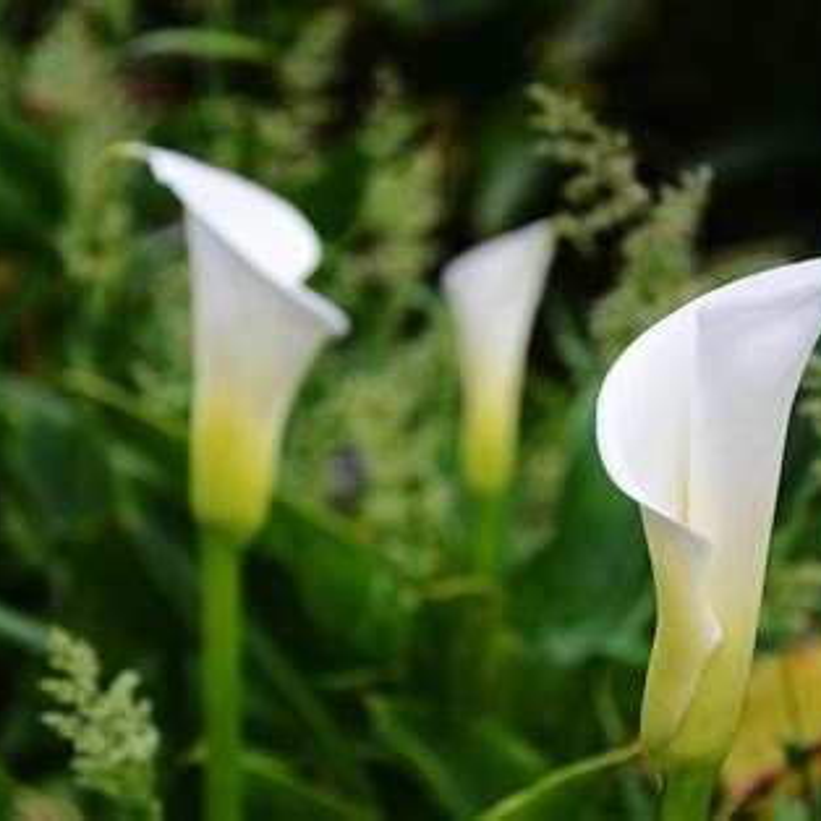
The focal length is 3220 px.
I want to know how far the white flower funnel shape @ (x=717, y=474) is from the camera.
85.9 centimetres

